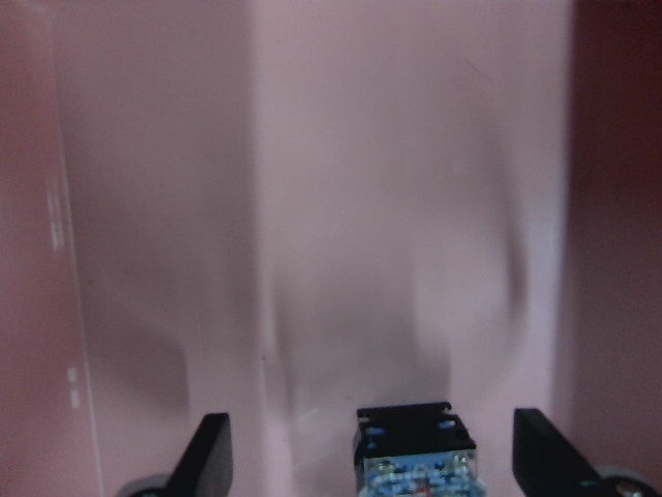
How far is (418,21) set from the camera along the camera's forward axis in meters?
0.142

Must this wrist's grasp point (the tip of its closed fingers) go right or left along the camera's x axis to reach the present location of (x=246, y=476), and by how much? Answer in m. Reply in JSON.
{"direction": "left", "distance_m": 0.041}

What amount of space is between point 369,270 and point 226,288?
0.046m

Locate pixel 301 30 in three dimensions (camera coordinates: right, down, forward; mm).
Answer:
(-9, -65, 141)

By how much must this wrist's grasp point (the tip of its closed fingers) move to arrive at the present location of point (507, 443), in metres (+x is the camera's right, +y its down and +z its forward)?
(0.047, 0.008, 0.003)

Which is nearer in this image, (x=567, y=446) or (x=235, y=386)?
(x=567, y=446)

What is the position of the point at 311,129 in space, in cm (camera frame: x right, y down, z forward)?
(-0.6, -3.6, 14.5)

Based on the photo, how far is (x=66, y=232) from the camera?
14.4 cm

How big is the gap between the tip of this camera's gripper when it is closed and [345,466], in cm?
1.6

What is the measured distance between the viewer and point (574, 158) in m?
0.150

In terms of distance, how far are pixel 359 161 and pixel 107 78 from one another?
78 mm

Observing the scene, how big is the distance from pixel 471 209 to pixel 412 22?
0.194ft

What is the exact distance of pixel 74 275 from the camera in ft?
0.483

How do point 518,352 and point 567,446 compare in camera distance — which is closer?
point 567,446

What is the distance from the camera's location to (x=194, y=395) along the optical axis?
0.508 feet

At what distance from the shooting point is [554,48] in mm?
145

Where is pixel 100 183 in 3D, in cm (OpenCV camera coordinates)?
(-6.9, -2.0, 14.4)

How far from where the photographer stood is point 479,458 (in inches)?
6.44

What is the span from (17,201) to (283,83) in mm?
82

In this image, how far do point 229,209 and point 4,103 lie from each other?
6.5 centimetres

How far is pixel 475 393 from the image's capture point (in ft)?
0.525

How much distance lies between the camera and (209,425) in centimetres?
13.7

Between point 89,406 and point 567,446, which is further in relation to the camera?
point 89,406

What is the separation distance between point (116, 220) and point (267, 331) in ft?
0.188
